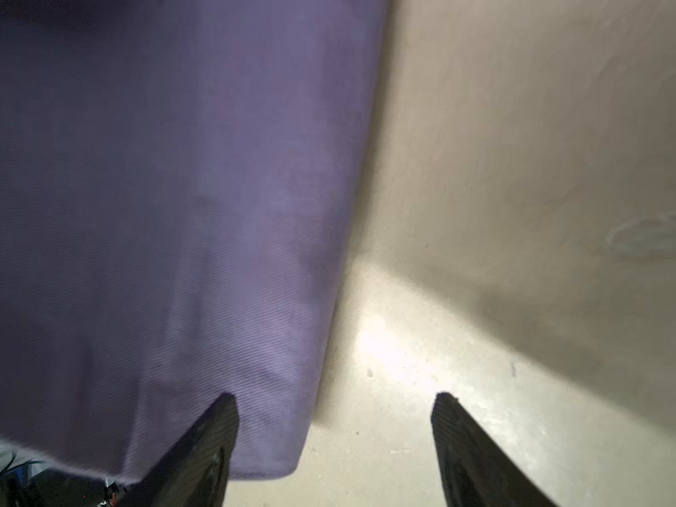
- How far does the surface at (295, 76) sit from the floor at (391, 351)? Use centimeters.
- Approx. 13 centimeters
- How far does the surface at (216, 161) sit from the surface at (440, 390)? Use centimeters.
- Approx. 14 centimeters
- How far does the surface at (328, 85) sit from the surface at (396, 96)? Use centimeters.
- Approx. 3 centimeters
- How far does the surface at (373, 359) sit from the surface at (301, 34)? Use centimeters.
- Approx. 15 centimeters
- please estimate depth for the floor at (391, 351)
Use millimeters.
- Approx. 146 millimeters
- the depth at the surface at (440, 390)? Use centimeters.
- Approx. 14 centimeters
